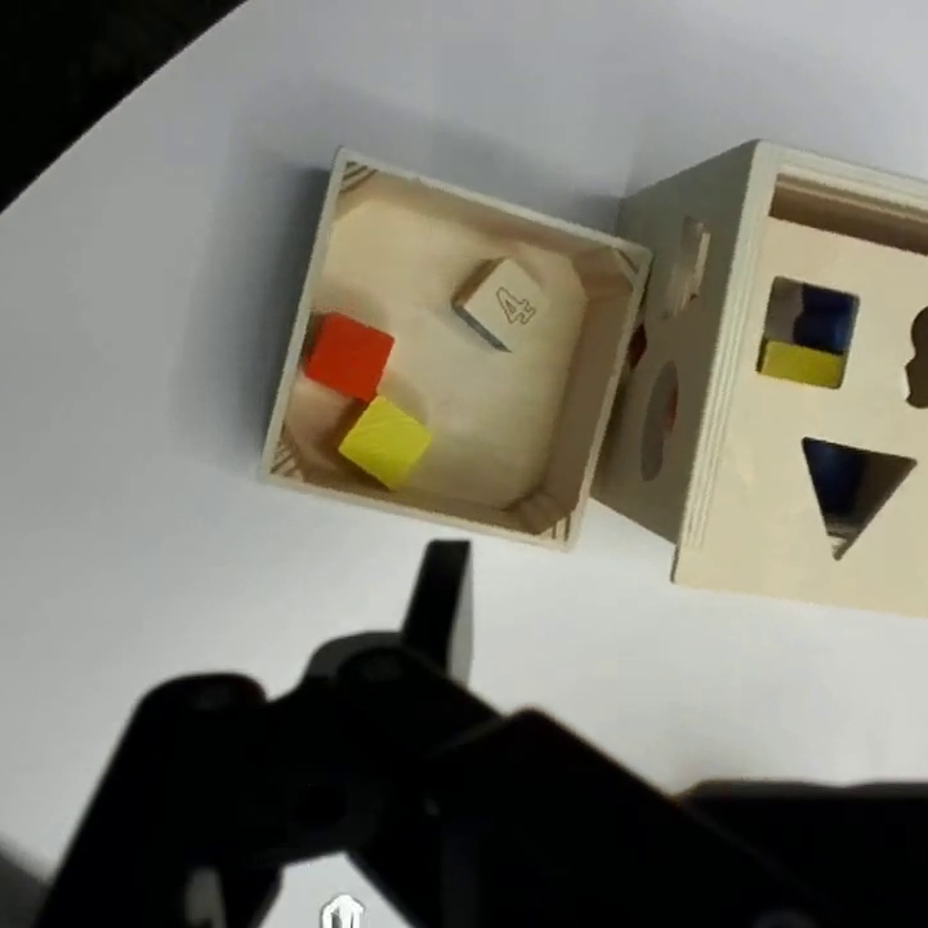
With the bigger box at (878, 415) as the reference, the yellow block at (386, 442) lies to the left in the picture.
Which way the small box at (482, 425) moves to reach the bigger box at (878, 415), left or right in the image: right.
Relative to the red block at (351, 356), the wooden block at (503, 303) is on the right in the image.
